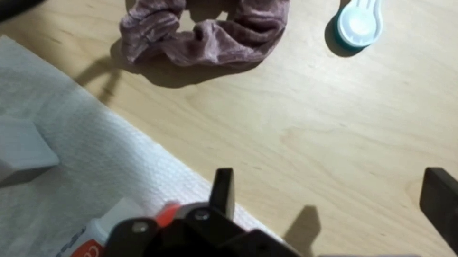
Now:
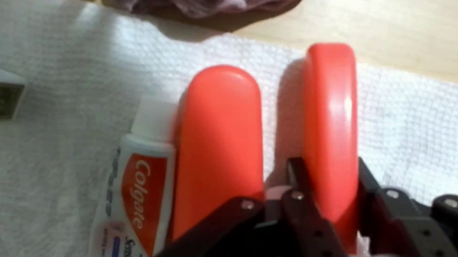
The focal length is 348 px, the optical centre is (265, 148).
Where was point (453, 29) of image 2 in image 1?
[374, 93]
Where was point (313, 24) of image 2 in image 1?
[271, 81]
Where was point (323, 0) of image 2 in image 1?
[279, 64]
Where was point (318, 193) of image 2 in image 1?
moved
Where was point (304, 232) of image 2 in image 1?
on the gripper
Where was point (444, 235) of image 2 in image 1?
on the gripper
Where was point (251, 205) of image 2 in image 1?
on the gripper
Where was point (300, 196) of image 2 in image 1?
on the gripper
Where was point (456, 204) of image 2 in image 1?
on the gripper
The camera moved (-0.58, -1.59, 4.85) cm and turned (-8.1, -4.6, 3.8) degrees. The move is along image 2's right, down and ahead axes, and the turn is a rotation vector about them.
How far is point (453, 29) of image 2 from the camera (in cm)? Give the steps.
Same point in image 1: (374, 93)
Lens distortion: small
Without the rotation = (374, 93) rotated by (8.1, 4.6, -3.8) degrees = (404, 30)
Shift in x = 404 - 453 = -49 px
Pixels from centre = 404 - 265 = 139 px
Depth = (focal length · move right - pixels from centre · move ahead) / shift = (348 · (-0.58) - 139 · 4.85) / (-49) = (-201.84 - 674.15) / (-49) = -875.99 / (-49) = 17.9 cm
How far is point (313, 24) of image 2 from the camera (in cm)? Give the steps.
Same point in image 1: (271, 81)
Lens distortion: small
Without the rotation = (271, 81) rotated by (8.1, 4.6, -3.8) degrees = (294, 27)
Shift in x = 294 - 313 = -19 px
Pixels from centre = 294 - 265 = 29 px
Depth = (focal length · move right - pixels from centre · move ahead) / shift = (348 · (-0.58) - 29 · 4.85) / (-19) = (-201.84 - 140.65) / (-19) = -342.49 / (-19) = 18.0 cm
